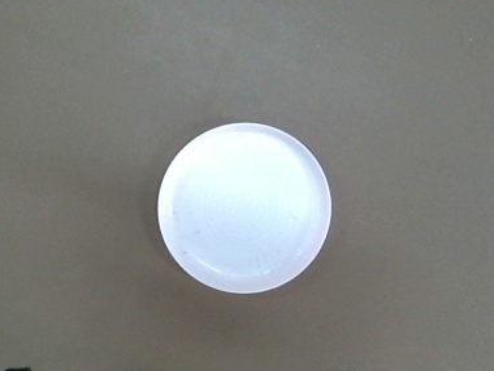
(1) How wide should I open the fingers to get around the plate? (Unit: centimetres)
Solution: 18.6 centimeters
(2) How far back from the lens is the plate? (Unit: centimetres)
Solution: 55.5 centimeters
